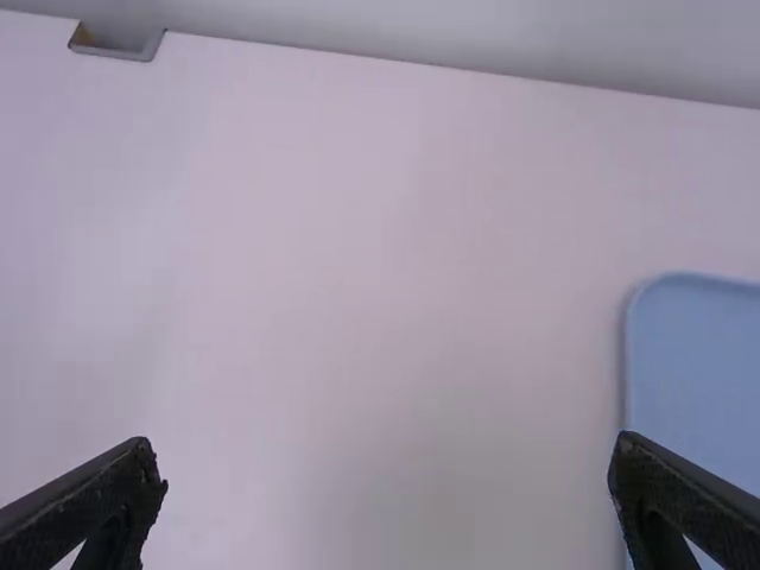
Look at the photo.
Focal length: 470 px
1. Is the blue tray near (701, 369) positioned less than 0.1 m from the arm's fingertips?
no
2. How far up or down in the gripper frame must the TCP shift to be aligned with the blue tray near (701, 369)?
0.073 m down
